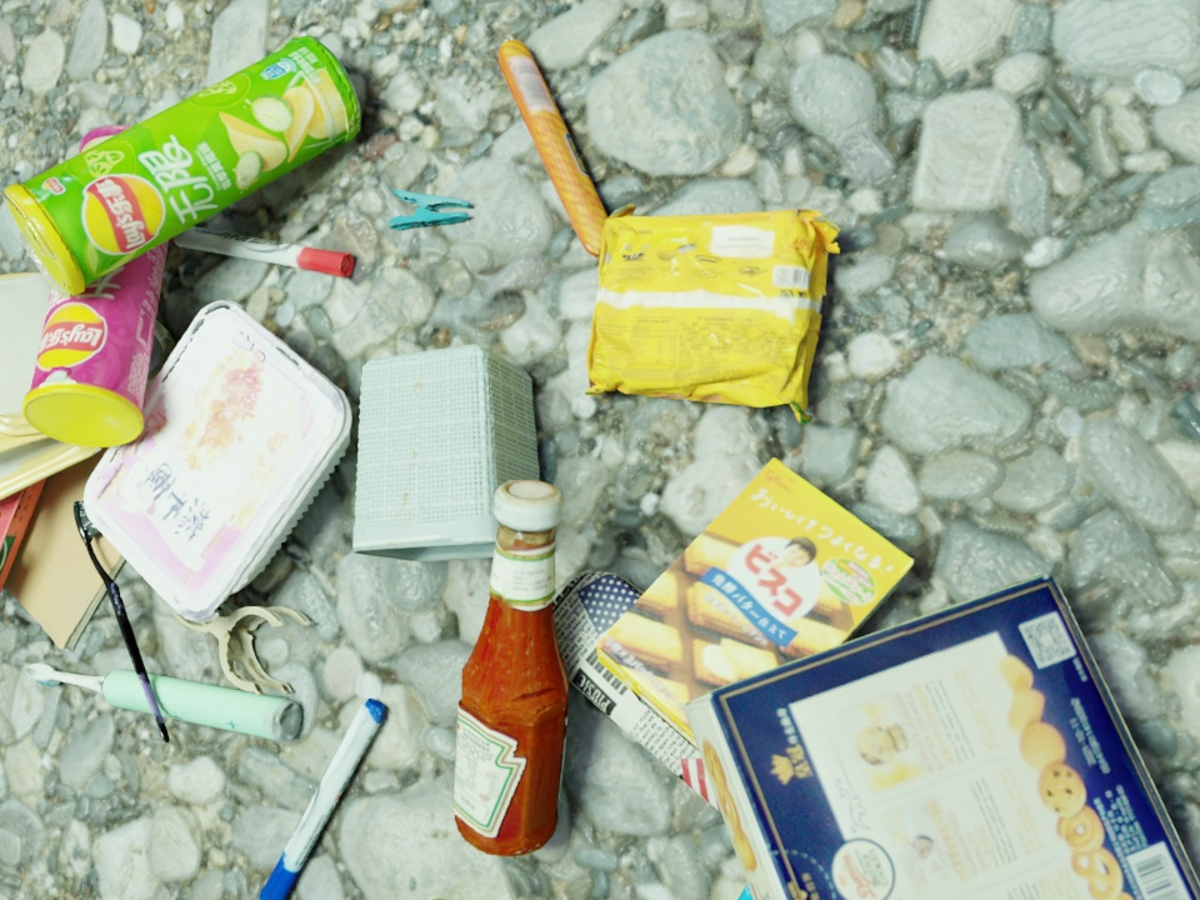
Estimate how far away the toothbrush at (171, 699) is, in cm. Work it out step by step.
Edges: (24, 668), (303, 723)
Physical span across the line of sight ~ 18.9 cm
Apparent span = sqrt((303 - 24)**2 + (723 - 668)**2) = 284 px
Focal length ~ 1150 px
Distance = focal length * physical span / apparent span = 1150 * 18.9 / 284 = 76.5 cm
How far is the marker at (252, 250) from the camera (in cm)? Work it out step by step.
Edges: (175, 238), (355, 266)
Physical span across the line of sight ~ 12.2 cm
Apparent span = sqrt((355 - 175)**2 + (266 - 238)**2) = 182 px
Distance = focal length * physical span / apparent span = 1150 * 12.2 / 182 = 77.1 cm
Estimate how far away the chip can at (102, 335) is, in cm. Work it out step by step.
Edges: (137, 257), (112, 447)
Physical span across the line of sight ~ 12.5 cm
Apparent span = sqrt((137 - 112)**2 + (447 - 257)**2) = 192 px
Distance = focal length * physical span / apparent span = 1150 * 12.5 / 192 = 74.9 cm
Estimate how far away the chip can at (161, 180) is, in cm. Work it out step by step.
Edges: (30, 248), (352, 81)
Physical span across the line of sight ~ 22.2 cm
Apparent span = sqrt((352 - 30)**2 + (248 - 81)**2) = 363 px
Distance = focal length * physical span / apparent span = 1150 * 22.2 / 363 = 70.3 cm
